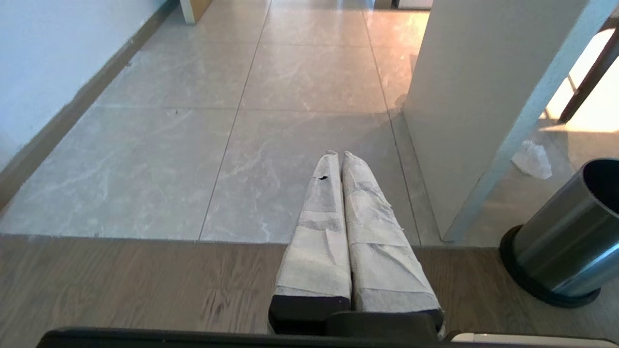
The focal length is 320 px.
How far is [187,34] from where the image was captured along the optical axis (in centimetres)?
175.6

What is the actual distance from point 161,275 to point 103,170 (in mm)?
470

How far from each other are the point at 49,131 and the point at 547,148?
5.879 feet

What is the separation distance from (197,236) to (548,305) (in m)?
0.91

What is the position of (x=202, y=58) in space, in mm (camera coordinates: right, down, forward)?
(-530, -609, 1568)

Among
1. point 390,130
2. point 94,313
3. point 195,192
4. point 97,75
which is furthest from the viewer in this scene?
point 97,75

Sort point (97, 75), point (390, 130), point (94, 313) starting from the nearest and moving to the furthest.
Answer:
point (94, 313) → point (390, 130) → point (97, 75)

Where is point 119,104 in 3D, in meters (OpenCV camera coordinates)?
(-0.774, -0.310, 1.282)

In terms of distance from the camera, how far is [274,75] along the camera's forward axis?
146.9 centimetres

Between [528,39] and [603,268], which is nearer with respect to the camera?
[528,39]

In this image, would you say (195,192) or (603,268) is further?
(195,192)

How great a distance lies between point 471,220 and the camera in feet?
2.58

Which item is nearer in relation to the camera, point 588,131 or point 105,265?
point 105,265

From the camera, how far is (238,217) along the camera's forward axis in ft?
3.01

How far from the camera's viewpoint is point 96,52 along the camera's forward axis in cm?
132.0

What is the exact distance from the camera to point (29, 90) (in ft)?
3.34

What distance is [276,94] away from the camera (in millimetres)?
1355

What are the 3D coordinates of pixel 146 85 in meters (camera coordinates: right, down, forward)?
(-0.717, -0.419, 1.385)

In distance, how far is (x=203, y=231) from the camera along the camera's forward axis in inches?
34.61

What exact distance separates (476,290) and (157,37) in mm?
1885

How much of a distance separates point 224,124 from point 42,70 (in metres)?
0.62

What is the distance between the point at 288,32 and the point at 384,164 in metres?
1.13

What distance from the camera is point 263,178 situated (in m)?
1.02
